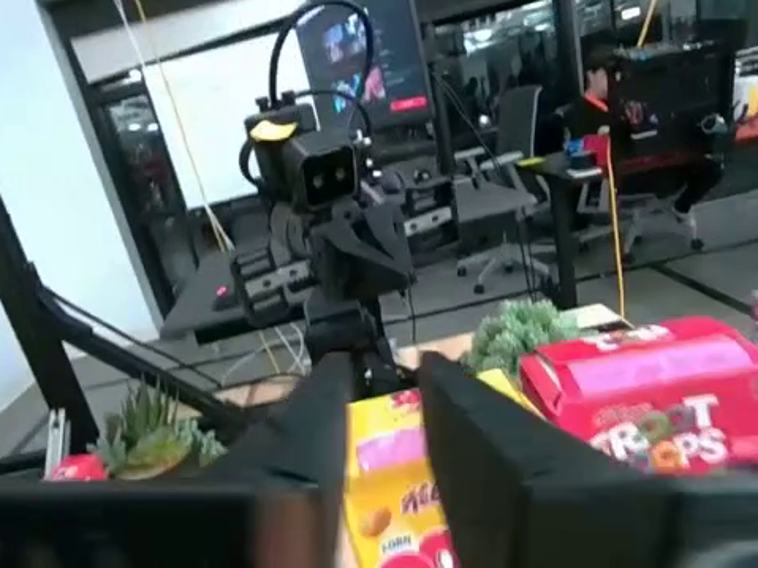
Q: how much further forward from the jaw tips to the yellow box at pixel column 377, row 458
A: 0.038 m
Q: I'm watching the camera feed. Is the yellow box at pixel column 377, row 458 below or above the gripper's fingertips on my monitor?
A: below
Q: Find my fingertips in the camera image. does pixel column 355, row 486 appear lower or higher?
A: lower
